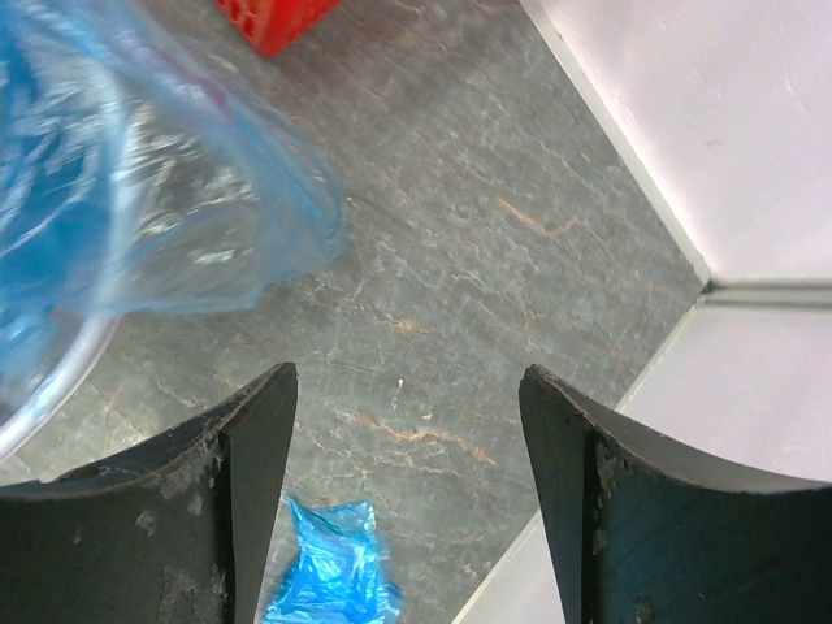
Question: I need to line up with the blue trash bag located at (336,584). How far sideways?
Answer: 0.070 meters to the left or so.

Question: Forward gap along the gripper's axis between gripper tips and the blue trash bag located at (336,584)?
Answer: About 0.023 meters.

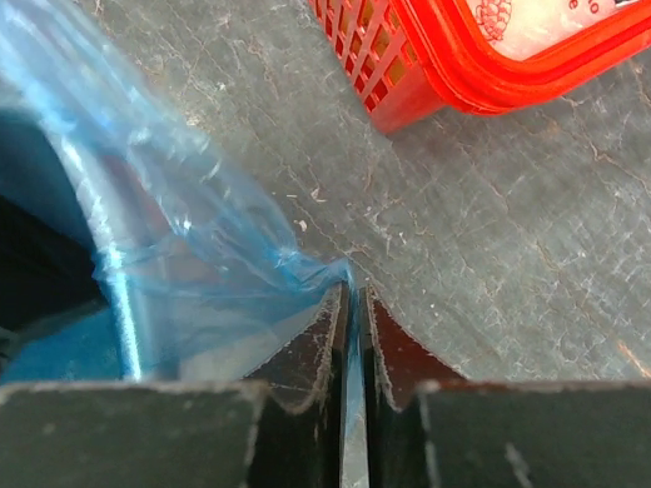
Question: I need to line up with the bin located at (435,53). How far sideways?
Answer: 0.024 meters to the right or so.

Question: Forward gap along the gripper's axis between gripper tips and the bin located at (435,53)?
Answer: About 0.049 meters.

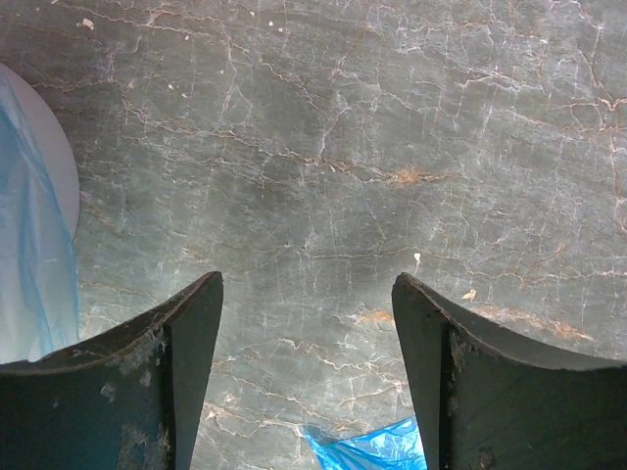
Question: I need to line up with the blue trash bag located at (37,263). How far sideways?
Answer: 0.154 meters to the left or so.

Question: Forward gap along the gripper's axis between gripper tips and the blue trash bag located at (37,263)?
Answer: About 0.046 meters.

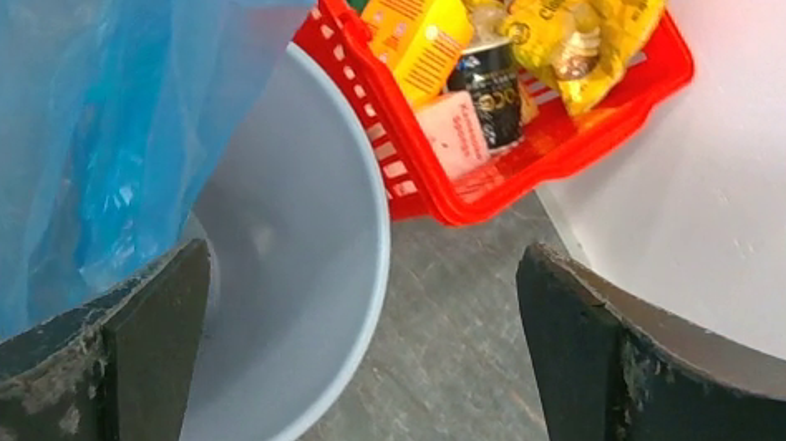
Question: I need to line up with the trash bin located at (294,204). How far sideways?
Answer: 0.046 meters to the left or so.

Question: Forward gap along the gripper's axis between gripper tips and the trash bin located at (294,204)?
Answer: About 0.177 meters.

